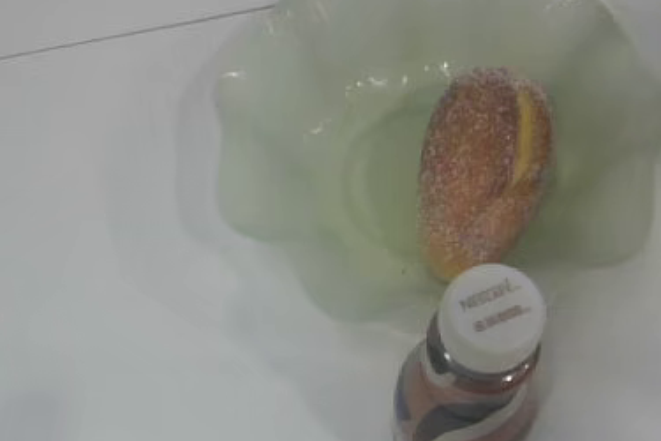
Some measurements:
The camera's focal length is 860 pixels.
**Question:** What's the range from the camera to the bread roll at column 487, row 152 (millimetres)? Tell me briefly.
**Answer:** The bread roll at column 487, row 152 appears at a camera distance of 399 mm.

